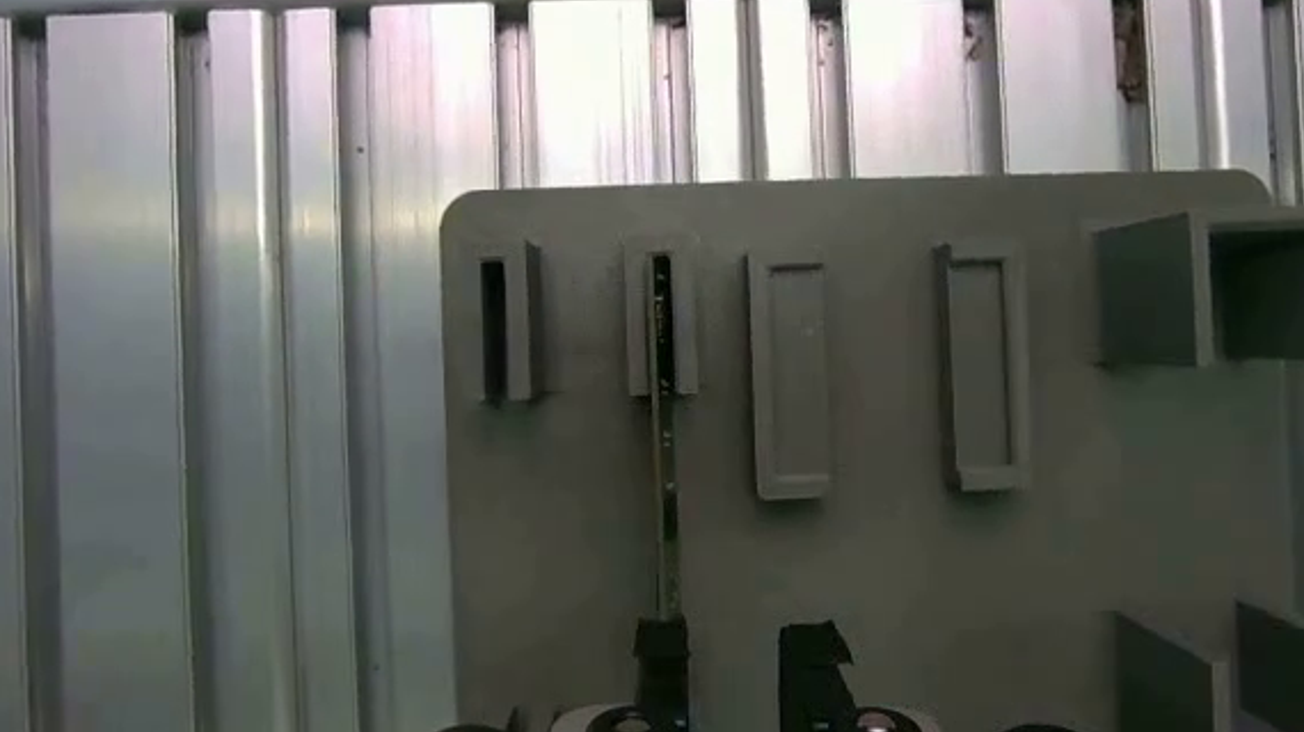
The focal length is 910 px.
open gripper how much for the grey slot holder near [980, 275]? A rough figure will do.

about 20 mm

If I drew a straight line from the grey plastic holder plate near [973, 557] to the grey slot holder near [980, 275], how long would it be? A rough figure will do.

about 69 mm

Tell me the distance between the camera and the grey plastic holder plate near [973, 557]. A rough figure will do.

about 220 mm

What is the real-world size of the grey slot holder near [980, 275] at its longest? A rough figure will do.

about 58 mm

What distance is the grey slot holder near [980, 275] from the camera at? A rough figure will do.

about 213 mm

